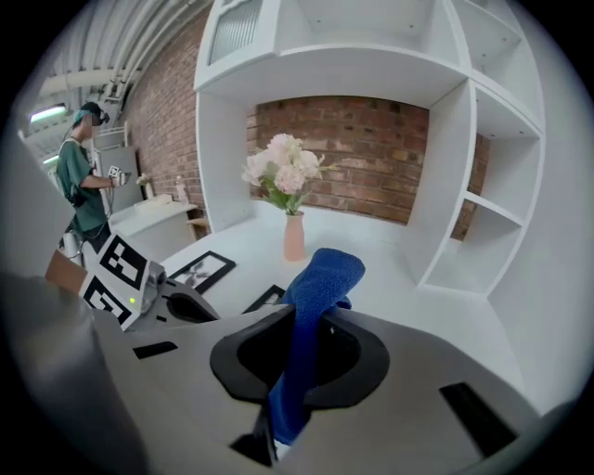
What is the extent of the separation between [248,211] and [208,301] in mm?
487

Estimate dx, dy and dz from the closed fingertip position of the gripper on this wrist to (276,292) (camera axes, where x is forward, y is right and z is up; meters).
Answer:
(0.161, -0.049, -0.061)

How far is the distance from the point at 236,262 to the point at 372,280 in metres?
0.364

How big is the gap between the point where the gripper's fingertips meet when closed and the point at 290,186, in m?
0.151

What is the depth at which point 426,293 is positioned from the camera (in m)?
0.276

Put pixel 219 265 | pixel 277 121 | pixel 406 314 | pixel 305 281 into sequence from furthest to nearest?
pixel 277 121, pixel 219 265, pixel 406 314, pixel 305 281

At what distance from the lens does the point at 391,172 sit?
46.2 cm

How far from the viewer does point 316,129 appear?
479mm

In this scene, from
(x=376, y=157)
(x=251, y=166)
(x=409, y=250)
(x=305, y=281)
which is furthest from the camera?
(x=376, y=157)

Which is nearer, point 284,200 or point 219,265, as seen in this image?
point 284,200

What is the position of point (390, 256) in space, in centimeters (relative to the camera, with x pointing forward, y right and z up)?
(42.3, 28.7, -6.8)

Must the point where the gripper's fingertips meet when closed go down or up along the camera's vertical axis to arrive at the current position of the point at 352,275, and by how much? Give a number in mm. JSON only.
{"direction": "up", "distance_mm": 21}

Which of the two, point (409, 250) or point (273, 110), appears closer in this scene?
point (409, 250)

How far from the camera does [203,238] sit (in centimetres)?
45.4

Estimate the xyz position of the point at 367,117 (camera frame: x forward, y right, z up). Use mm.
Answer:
(399, 231, 438)

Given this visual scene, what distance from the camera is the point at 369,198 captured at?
536 millimetres

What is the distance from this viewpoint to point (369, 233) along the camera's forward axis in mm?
519

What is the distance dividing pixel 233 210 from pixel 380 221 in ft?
1.964

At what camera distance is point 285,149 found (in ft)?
0.698

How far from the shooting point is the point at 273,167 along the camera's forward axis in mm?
205

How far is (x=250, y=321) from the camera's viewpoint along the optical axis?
0.236 feet

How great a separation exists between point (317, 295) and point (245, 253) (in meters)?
0.355

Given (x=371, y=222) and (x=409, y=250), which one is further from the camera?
(x=371, y=222)

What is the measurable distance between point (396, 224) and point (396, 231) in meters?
0.029

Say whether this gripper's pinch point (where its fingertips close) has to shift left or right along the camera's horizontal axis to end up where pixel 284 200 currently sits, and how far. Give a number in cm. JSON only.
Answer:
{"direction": "left", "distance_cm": 3.4}

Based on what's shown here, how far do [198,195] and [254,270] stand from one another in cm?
92.8

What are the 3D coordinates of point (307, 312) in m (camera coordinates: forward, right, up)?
(0.087, 0.002, -0.051)
